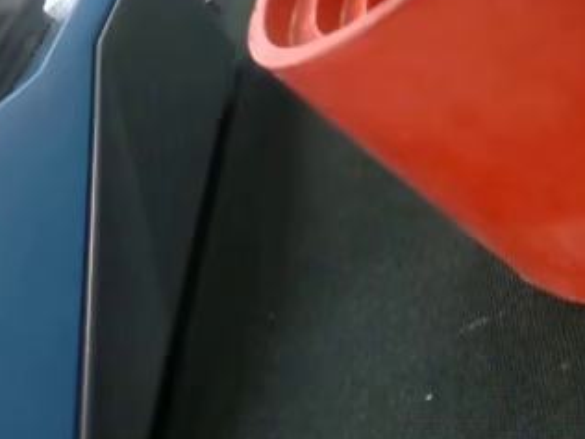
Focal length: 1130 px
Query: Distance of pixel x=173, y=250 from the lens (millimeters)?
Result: Roughly 264 millimeters.
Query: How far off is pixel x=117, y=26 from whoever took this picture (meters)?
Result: Roughly 0.292 meters.
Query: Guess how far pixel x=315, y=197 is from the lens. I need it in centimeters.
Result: 24.0 centimeters, roughly.
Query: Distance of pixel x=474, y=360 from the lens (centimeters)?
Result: Its depth is about 15.4 centimeters.
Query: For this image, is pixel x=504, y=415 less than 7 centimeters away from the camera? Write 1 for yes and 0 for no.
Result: 0
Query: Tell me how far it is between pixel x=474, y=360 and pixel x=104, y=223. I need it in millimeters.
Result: Estimated: 105 millimeters.
